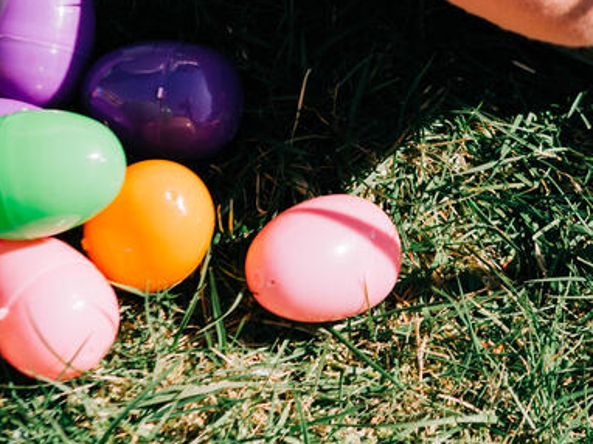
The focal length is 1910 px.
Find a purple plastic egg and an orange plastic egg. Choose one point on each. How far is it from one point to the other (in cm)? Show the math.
Purple plastic egg: at (165, 98), depth ≈ 69.6 cm
Orange plastic egg: at (151, 227), depth ≈ 66.8 cm
Difference in the image plane ≈ 4.4 cm
Depth difference = 69.6 - 66.8 = 2.8 cm
Total distance = sqrt(difference in the image plane^2 + depth difference^2) = sqrt(4.4^2 + 2.8^2) = 5.2 cm
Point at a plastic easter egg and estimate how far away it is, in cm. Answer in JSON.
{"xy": [39, 173], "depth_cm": 63.0}
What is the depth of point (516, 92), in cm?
76.0
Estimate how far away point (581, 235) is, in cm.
73.5
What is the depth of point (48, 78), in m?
0.696
